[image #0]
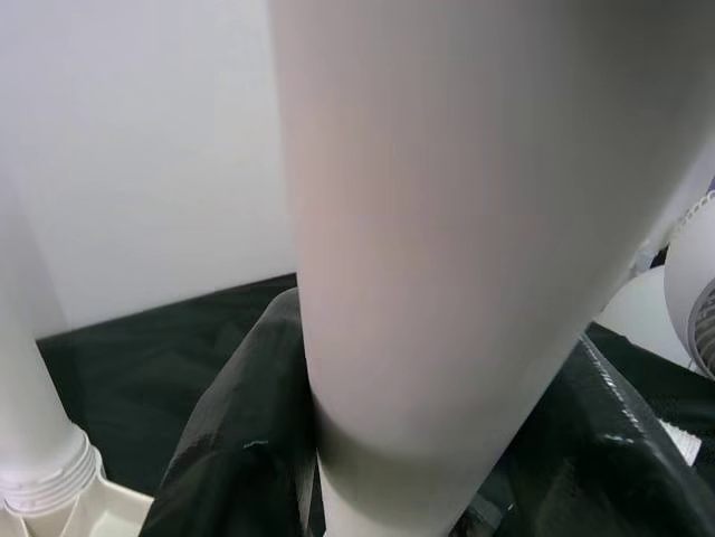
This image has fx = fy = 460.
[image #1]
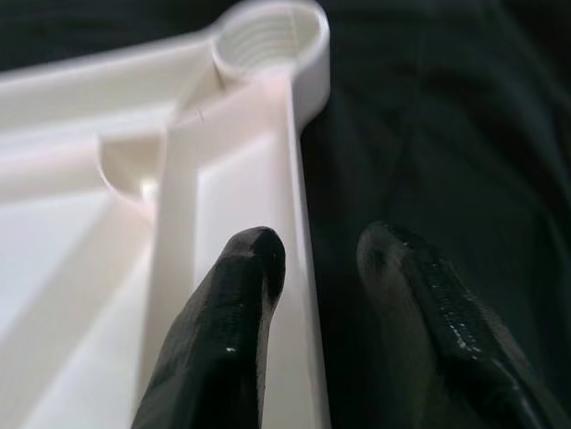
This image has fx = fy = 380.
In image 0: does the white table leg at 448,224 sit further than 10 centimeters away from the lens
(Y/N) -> N
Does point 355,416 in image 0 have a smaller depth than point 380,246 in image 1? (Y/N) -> Y
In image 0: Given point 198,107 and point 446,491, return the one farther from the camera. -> point 198,107
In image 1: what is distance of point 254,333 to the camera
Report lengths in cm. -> 6.2 centimeters
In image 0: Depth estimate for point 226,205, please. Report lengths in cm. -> 59.7 centimeters
